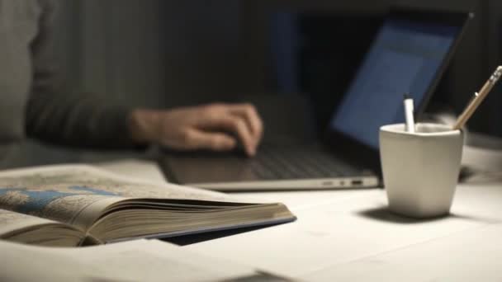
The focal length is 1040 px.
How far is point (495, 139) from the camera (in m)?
1.306
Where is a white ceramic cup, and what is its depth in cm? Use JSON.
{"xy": [420, 168], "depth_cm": 98.1}
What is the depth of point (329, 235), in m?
0.962
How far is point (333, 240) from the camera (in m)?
0.948
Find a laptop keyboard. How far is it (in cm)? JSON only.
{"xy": [298, 164], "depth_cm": 124.6}
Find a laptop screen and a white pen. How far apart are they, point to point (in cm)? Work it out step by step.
Laptop screen: at (392, 77), depth ≈ 124.1 cm
White pen: at (409, 113), depth ≈ 101.3 cm
Offset across the image ≈ 5.1 cm
Depth offset = 124.1 - 101.3 = 22.8 cm
Total distance = √(offset across the image² + depth offset²) = √(5.1² + 22.8²) = 23.4 cm
